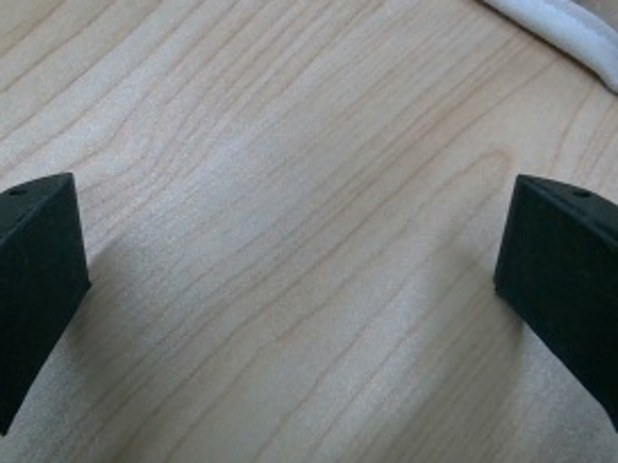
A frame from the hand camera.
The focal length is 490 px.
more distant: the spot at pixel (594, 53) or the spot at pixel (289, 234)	the spot at pixel (594, 53)
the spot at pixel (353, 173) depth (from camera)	12 cm
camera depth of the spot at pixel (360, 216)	11 cm
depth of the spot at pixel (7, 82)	12 cm
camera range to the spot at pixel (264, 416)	10 cm
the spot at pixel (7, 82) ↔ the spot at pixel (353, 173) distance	9 cm
